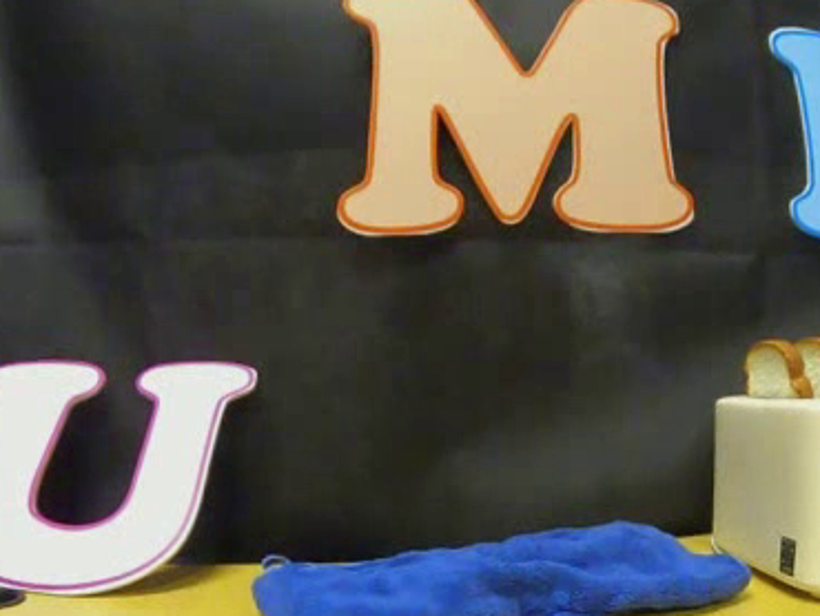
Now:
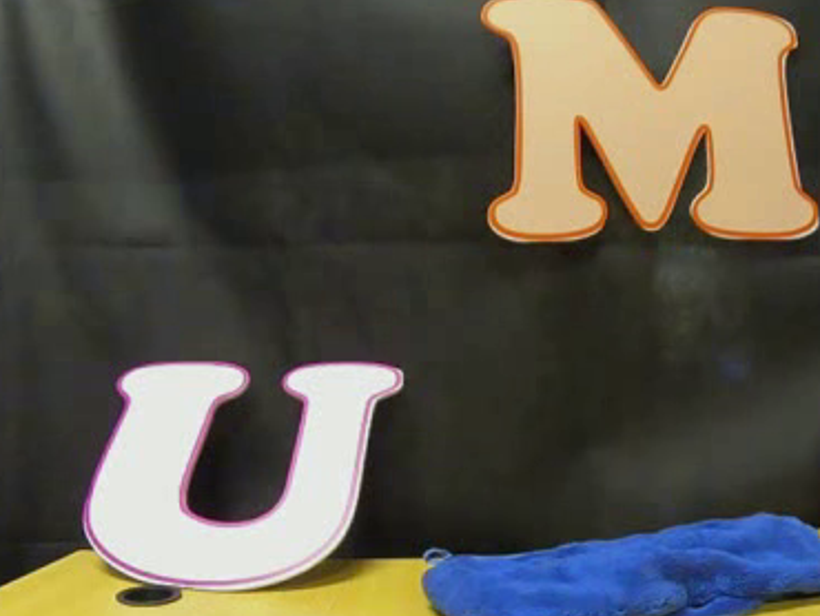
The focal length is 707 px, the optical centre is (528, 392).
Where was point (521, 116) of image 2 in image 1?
[378, 105]
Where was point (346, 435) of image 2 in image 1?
[195, 436]
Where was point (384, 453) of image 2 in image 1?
[236, 454]
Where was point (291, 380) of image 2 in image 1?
[145, 379]
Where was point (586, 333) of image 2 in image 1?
[441, 331]
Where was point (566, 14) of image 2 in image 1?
[432, 0]
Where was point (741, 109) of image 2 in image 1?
[613, 97]
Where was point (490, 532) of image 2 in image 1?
[340, 538]
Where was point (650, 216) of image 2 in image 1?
[510, 208]
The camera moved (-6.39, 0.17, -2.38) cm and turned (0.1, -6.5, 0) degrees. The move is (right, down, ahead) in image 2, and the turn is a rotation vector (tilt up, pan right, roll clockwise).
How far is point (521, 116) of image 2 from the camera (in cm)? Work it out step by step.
Match in image 1: (378, 105)
Lens distortion: too large to triangulate
Estimated depth ≈ 65.5 cm
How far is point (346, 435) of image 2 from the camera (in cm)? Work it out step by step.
Match in image 1: (195, 436)
Lens distortion: too large to triangulate
Estimated depth ≈ 64.5 cm
